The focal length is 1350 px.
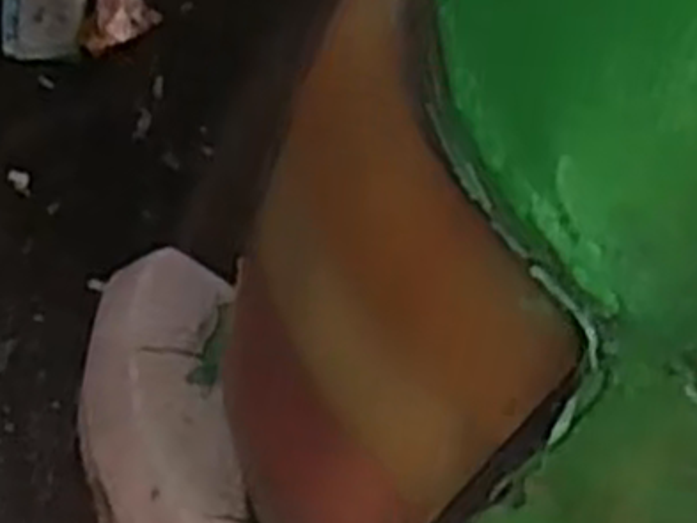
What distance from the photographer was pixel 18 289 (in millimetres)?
1435

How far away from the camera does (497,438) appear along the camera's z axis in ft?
1.11

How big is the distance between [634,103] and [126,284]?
387 millimetres

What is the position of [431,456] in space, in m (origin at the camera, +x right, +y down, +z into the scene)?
(0.022, 0.052, 0.369)

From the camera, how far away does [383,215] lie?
32.4cm

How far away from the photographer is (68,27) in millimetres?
1597

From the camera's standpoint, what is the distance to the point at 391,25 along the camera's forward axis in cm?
31.3

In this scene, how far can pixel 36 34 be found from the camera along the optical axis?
1577 millimetres

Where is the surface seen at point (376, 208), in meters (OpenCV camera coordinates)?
(0.006, -0.012, 0.326)

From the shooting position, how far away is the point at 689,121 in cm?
24.2

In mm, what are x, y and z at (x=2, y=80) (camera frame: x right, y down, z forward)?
(-400, -211, 1540)

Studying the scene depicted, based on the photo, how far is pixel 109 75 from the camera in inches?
61.98

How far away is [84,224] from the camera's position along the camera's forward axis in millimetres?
1501

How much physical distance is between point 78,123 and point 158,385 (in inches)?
39.84
